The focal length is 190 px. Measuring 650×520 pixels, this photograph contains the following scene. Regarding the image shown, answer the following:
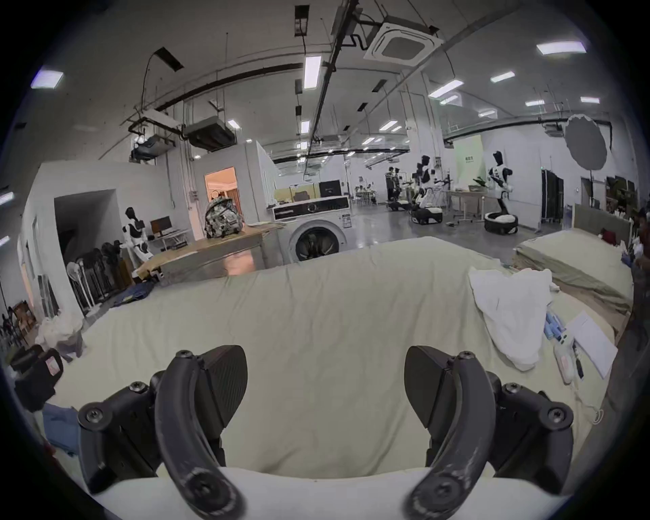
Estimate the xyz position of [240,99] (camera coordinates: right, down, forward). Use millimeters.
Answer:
(-2954, -5670, 4771)

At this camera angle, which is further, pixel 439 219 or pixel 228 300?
pixel 439 219

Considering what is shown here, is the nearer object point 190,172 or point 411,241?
point 411,241

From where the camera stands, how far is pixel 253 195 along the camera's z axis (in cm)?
579.6

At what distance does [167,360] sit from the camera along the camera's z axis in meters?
0.353

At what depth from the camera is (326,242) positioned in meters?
1.723

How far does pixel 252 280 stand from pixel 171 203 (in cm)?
615.3

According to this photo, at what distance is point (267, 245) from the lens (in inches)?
57.41

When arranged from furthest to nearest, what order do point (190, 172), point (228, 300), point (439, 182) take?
point (190, 172) > point (439, 182) > point (228, 300)

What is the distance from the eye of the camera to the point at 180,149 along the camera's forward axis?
4.228 meters

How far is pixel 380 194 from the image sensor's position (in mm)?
7369

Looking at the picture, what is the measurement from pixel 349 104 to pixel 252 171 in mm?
5384

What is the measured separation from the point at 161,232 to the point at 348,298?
5.931 m

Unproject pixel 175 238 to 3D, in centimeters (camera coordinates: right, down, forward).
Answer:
(-422.8, -60.5, 438.7)

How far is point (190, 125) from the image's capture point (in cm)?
350.4

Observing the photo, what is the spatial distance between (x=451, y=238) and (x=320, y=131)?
7.132 metres

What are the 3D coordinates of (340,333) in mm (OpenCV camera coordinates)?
(37, 175, 439)

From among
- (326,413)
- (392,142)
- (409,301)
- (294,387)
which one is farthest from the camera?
(392,142)

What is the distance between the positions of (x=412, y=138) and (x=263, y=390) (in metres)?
7.554

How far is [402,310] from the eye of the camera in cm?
47.3

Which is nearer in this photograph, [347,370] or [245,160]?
[347,370]

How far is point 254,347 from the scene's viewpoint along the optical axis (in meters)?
0.420

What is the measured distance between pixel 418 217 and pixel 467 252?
356.2 centimetres
